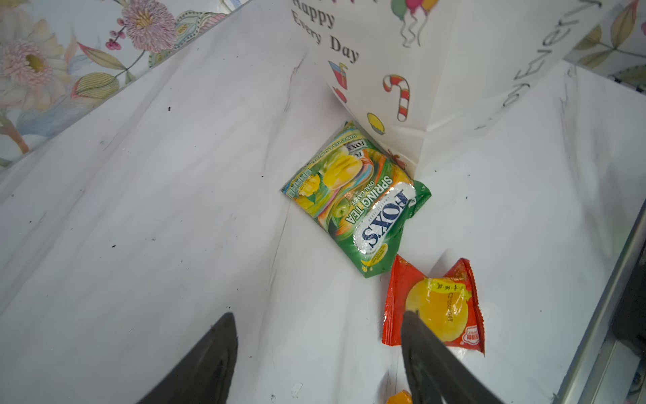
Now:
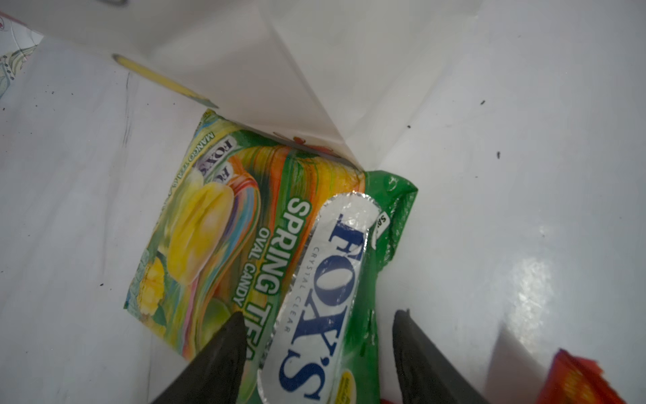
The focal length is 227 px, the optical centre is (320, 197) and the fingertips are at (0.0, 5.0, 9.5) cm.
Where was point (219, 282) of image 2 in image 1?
[348, 193]
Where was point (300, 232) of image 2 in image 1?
[386, 189]
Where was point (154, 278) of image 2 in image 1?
[313, 182]
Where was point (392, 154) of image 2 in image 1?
[424, 178]
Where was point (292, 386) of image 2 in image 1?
[366, 238]
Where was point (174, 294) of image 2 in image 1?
[324, 191]
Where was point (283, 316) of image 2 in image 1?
[368, 215]
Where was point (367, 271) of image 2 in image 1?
[403, 215]
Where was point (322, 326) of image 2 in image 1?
[382, 224]
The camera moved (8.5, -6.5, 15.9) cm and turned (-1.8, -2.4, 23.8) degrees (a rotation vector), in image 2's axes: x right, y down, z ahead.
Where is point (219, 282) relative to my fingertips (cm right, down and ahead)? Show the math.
Same point in image 1: (348, 193)
Lens distortion: small
Without the rotation = (348, 193) rotated by (1.8, 2.4, -23.8) degrees = (352, 173)
Shift in x = 352 - 219 = 133 px
Pixels from centre = 352 - 320 = 32 px
Depth = (focal length * move right - pixels from centre * move ahead) / shift = (227 * 8.5 - 32 * 15.9) / 133 = (1929.5 - 508.8) / 133 = 1420.7 / 133 = 10.7 cm
Right of the camera: about -4.7 cm
Down from the camera: about 3.8 cm
Offset = (right, down, depth) - fingertips = (-4.7, 3.8, 10.7) - (0.0, 5.0, 9.5) = (-4.7, -1.2, 1.2) cm
Would the fingertips close on that exact spot? no
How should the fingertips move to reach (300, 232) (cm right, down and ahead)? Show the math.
Same point in image 1: (386, 189)
Lens distortion: small
Without the rotation = (386, 189) rotated by (1.8, 2.4, -23.8) degrees = (386, 154)
Shift in x = 386 - 300 = 86 px
Pixels from centre = 386 - 320 = 66 px
Depth = (focal length * move right - pixels from centre * move ahead) / shift = (227 * 8.5 - 66 * 15.9) / 86 = (1929.5 - 1049.4) / 86 = 880.1 / 86 = 10.2 cm
Right of the camera = (x - centre x) * depth / focal length = (300 - 320) * 10.2 / 227 = -0.9 cm
Down from the camera = (y - centre y) * depth / focal length = (232 - 197) * 10.2 / 227 = 1.6 cm
Offset = (right, down, depth) - fingertips = (-0.9, 1.6, 10.2) - (0.0, 5.0, 9.5) = (-0.9, -3.4, 0.7) cm
Would the fingertips close on that exact spot? no
